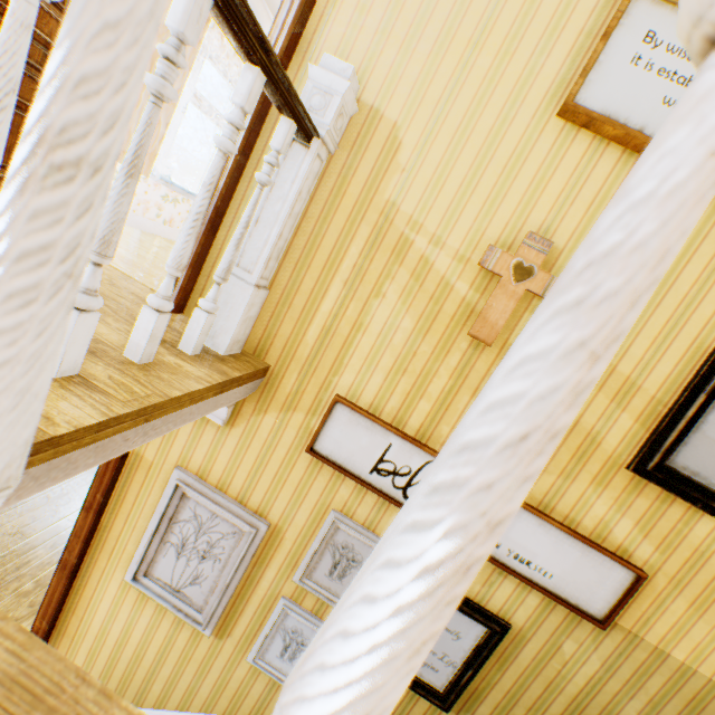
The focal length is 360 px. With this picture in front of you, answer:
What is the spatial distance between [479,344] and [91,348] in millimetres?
1850

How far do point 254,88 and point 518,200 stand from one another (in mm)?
1398

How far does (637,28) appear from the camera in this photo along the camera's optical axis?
1670 millimetres

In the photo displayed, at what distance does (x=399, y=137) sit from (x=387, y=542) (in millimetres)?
2220

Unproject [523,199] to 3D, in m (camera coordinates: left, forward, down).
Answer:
(-0.89, 1.92, -0.85)

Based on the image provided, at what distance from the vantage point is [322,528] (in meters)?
2.30

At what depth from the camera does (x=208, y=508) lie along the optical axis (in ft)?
7.99

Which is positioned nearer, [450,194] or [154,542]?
[450,194]

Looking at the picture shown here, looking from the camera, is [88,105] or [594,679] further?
[594,679]

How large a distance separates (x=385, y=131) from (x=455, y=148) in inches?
15.6

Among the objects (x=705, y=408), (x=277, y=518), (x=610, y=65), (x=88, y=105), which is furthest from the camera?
(x=277, y=518)

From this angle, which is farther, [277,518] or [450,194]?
[277,518]

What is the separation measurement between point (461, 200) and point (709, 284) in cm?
132

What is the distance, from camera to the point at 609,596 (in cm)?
204

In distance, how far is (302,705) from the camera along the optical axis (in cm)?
23

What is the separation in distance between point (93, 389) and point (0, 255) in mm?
1142

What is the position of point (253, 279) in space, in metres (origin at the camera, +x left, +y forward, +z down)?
(0.57, 1.94, -0.42)

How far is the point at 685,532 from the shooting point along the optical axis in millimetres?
1963

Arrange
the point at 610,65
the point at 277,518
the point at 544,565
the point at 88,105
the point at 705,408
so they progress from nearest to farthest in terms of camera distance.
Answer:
the point at 88,105 < the point at 610,65 < the point at 705,408 < the point at 544,565 < the point at 277,518

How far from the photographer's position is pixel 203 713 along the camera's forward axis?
2.66m

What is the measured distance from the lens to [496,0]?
183 cm

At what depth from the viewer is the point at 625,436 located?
1961mm

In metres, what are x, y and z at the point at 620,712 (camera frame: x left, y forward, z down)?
(-1.57, 2.13, 2.12)
